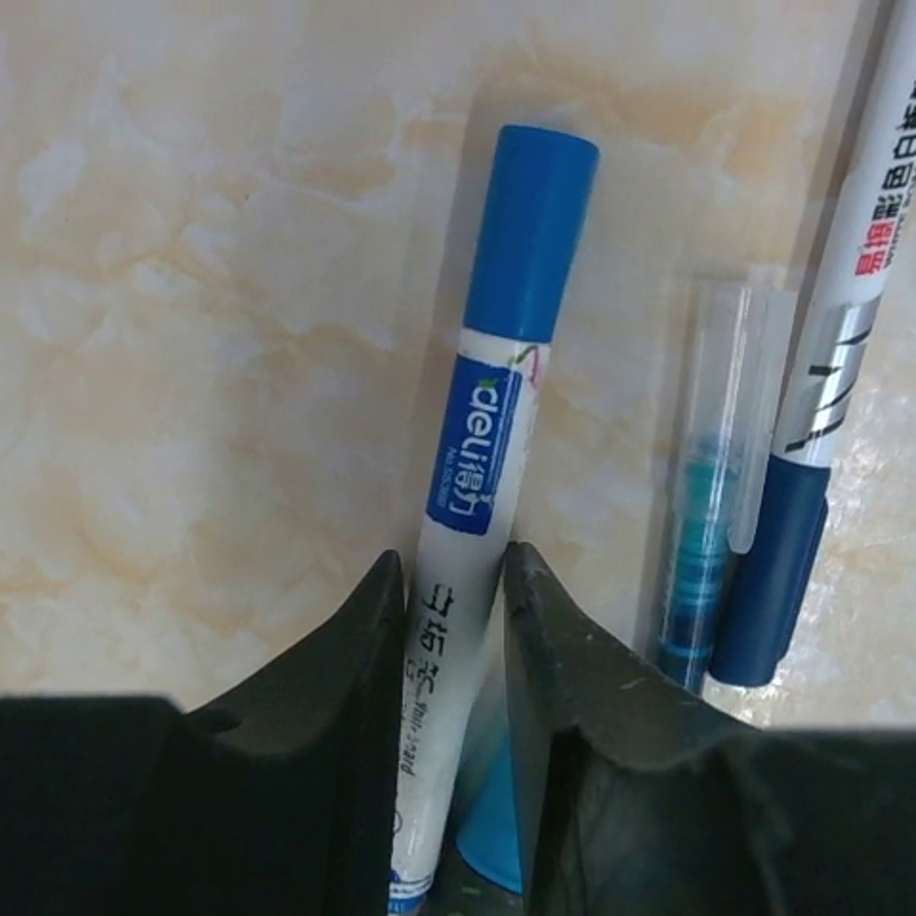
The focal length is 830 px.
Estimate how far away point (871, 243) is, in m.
0.128
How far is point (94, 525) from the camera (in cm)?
15.2
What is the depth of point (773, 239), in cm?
13.5
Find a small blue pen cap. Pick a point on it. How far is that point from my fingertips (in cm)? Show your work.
Where the fingertips would meet: at (460, 565), depth ~ 14.9 cm
Small blue pen cap: at (544, 163), depth ~ 12.2 cm
Ahead = object depth - fingertip depth = 12.2 - 14.9 = -2.7 cm
Right of the fingertips ~ 1.3 cm
Down from the fingertips ~ -6.3 cm
Distance = sqrt(ahead**2 + right**2 + down**2) = sqrt((-2.7)**2 + 1.3**2 + (-6.3)**2) = 7.0 cm
